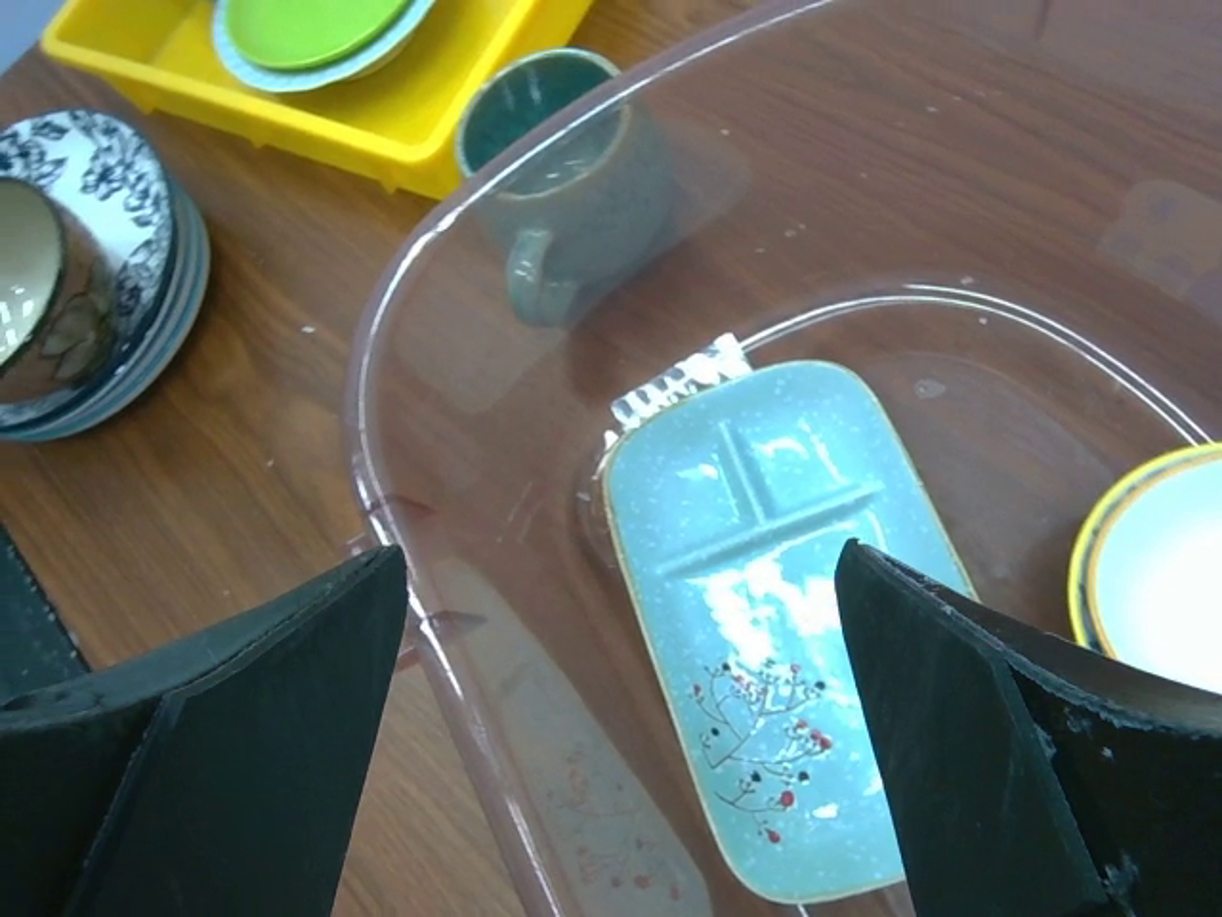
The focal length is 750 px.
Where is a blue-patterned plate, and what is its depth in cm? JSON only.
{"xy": [739, 491], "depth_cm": 35.7}
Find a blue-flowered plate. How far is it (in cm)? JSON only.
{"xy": [90, 163], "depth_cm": 49.4}
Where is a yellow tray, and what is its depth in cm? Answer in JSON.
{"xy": [100, 37], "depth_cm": 55.5}
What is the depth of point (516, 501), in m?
0.356
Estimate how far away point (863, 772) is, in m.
0.311
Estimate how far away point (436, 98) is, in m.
0.502
